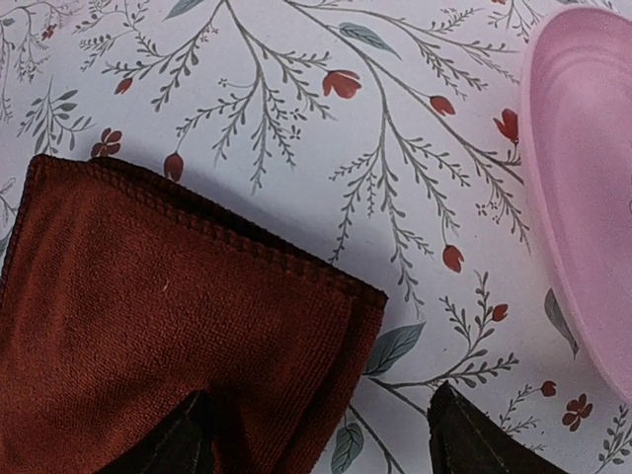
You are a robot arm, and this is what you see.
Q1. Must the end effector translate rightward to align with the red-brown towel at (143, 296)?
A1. No

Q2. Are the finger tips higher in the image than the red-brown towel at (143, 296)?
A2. No

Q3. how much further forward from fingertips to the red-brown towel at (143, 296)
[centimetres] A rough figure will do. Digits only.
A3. 2

